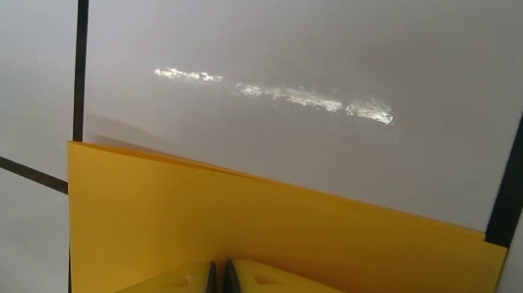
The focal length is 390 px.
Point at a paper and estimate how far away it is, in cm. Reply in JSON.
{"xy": [151, 213], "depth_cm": 9.6}
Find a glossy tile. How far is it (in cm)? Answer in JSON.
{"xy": [330, 44], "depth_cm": 7.4}
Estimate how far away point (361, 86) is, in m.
0.072
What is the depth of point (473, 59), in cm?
6.4
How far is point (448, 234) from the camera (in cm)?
6.9
